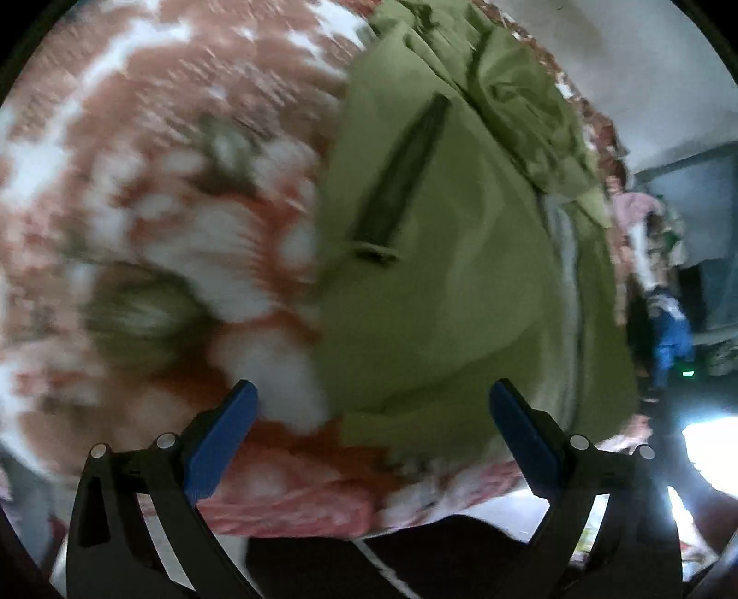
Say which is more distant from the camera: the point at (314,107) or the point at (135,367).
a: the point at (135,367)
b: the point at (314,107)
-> b
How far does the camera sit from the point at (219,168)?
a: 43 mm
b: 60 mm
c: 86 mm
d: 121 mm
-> d
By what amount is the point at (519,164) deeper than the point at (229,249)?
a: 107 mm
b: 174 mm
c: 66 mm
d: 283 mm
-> b
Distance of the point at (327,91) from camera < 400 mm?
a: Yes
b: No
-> a
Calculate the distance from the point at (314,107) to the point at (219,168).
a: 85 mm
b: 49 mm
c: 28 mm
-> a
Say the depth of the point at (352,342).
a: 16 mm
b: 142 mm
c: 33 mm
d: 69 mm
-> b
